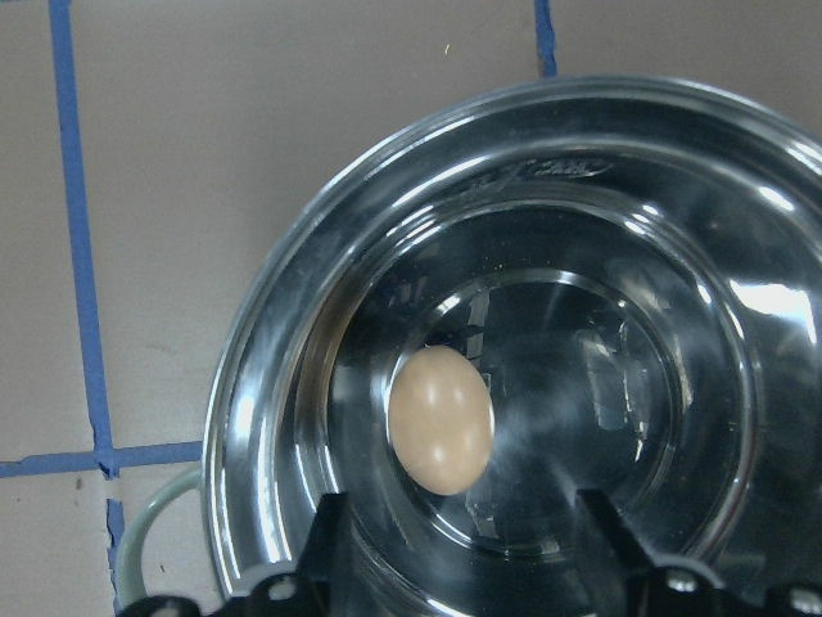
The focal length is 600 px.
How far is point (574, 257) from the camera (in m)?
0.262
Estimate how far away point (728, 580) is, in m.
0.246
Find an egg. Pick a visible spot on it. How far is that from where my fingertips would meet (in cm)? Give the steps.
Where the fingertips would meet: at (460, 524), depth ≈ 16.0 cm
Egg: at (441, 411), depth ≈ 24.6 cm
Ahead = object depth - fingertip depth = 24.6 - 16.0 = 8.6 cm
Right of the fingertips ≈ -0.1 cm
Down from the fingertips ≈ -1.6 cm
Distance = √(ahead² + right² + down²) = √(8.6² + (-0.1)² + (-1.6)²) = 8.7 cm
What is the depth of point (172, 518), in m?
0.307
